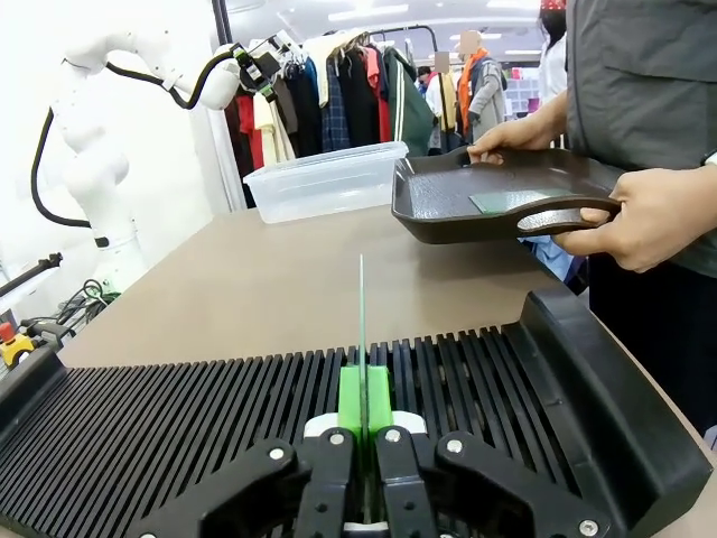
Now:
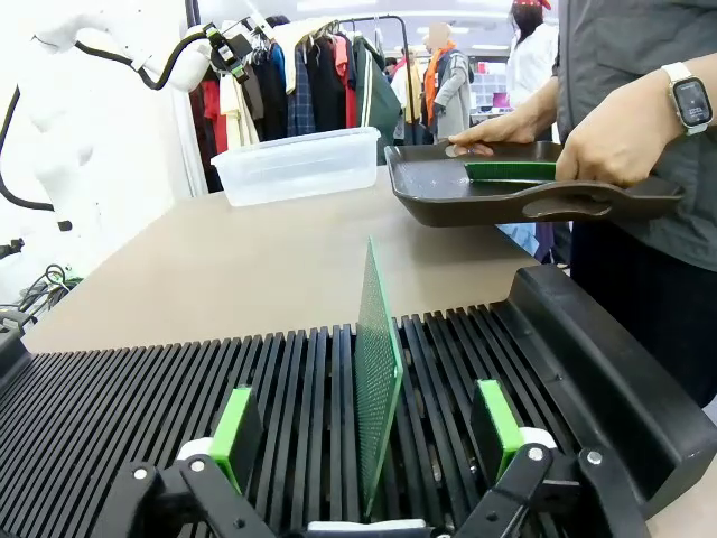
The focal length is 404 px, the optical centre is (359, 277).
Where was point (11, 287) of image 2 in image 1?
[50, 300]
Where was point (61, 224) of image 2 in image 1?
[98, 241]
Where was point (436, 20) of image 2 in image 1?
[467, 27]
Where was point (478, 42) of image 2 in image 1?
[511, 47]
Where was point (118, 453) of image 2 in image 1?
[142, 464]
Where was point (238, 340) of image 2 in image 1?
[260, 358]
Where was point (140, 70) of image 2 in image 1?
[171, 89]
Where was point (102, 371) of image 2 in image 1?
[132, 386]
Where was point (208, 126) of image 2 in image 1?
[244, 140]
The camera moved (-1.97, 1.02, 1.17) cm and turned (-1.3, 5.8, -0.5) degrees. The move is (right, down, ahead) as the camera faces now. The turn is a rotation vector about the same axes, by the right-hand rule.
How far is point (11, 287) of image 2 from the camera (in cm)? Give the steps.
In image 1: (50, 300)
Lens distortion: too large to triangulate
Depth ≈ 89.0 cm
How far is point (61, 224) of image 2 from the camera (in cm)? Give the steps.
In image 1: (98, 241)
Lens distortion: too large to triangulate
Depth ≈ 76.1 cm
